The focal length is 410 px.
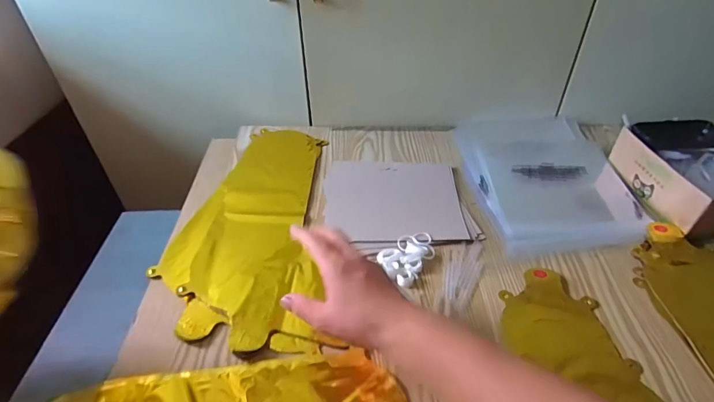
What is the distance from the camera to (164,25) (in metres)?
0.708

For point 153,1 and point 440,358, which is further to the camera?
point 153,1

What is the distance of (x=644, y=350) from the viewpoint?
0.434 meters

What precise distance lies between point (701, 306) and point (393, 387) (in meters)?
0.408

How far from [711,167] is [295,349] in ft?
2.117

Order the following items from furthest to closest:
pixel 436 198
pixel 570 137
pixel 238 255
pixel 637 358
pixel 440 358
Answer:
1. pixel 570 137
2. pixel 436 198
3. pixel 238 255
4. pixel 637 358
5. pixel 440 358

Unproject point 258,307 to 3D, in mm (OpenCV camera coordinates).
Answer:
(-111, 120, 459)

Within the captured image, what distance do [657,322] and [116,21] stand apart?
2.999ft

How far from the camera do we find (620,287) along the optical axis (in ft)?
1.633

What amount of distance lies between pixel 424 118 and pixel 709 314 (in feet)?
1.629

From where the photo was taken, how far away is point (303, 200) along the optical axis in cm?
60.9

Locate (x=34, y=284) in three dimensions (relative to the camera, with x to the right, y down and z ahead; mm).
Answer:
(-728, 188, 921)

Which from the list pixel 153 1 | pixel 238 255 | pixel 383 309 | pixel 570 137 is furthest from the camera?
pixel 570 137

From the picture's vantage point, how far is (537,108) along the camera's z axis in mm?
763

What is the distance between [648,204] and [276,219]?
21.43 inches

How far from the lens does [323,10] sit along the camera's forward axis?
25.42 inches

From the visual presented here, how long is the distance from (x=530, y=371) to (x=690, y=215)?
43.5 cm

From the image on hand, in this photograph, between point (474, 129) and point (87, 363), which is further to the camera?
point (474, 129)

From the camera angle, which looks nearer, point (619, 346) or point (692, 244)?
point (619, 346)

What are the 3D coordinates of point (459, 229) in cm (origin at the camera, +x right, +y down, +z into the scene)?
(14.2, 3.8, 56.1)

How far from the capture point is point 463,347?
288 millimetres

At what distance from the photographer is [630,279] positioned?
504mm

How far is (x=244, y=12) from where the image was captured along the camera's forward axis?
71.6cm
